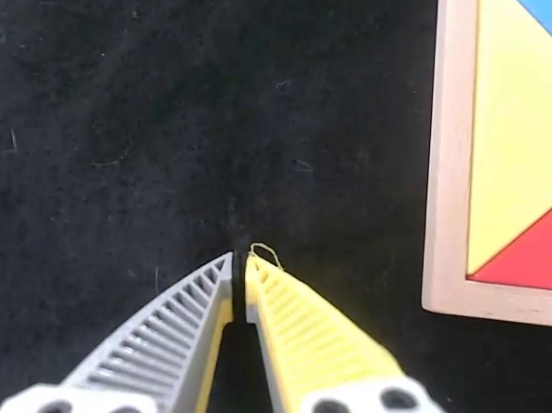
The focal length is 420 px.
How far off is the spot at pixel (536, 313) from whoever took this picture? around 13.3 cm
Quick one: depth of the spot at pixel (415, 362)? around 13.5 cm
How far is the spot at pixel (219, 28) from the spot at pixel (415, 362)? around 13.4 cm
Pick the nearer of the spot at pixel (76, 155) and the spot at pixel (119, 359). the spot at pixel (119, 359)
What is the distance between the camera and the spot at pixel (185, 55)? around 15.4 cm
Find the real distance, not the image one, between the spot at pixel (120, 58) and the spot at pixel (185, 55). around 2.5 cm
